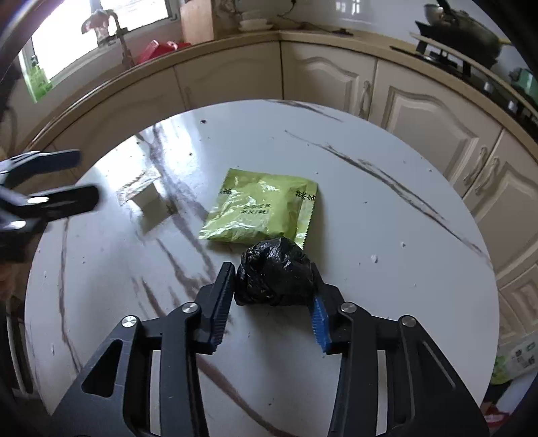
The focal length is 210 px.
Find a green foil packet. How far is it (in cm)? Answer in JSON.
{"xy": [261, 210], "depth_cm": 14.8}
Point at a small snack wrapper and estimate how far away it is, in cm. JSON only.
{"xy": [141, 188], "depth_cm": 16.1}
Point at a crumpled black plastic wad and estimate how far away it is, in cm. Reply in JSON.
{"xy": [273, 273], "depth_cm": 9.8}
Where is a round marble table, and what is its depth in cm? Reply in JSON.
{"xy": [386, 302], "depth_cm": 10.9}
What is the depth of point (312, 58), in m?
0.55
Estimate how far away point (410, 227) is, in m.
0.14
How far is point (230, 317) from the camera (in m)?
0.12
